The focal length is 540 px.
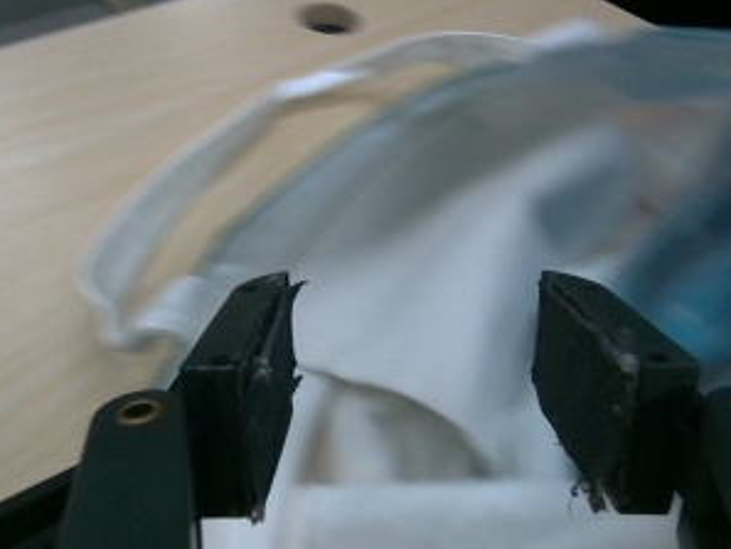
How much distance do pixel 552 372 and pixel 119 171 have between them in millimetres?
275

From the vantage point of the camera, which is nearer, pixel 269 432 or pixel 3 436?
pixel 269 432

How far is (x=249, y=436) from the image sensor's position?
73mm

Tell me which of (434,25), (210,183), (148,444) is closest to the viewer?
(148,444)

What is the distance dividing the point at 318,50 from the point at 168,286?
0.23 metres

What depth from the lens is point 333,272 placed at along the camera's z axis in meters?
0.24

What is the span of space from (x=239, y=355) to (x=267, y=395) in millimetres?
11

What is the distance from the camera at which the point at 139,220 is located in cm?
27.5

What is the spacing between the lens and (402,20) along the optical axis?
443 mm

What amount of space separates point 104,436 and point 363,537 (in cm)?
14.3

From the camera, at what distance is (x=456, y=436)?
0.20 metres

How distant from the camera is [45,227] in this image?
26.5 centimetres

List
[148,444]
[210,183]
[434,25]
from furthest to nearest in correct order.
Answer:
1. [434,25]
2. [210,183]
3. [148,444]

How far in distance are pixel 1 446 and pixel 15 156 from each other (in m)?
0.17

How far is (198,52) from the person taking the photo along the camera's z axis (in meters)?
0.38

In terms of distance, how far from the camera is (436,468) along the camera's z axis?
0.663ft

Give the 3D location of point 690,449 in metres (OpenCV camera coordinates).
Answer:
(0.041, 0.022, 0.066)

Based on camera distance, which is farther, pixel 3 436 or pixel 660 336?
pixel 3 436

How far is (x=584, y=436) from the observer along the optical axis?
8.2 centimetres

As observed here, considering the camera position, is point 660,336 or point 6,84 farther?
point 6,84

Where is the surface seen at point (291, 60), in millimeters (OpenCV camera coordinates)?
(-53, -155, 386)

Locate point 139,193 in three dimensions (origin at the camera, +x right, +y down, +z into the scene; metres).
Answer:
(-0.121, -0.044, 0.287)
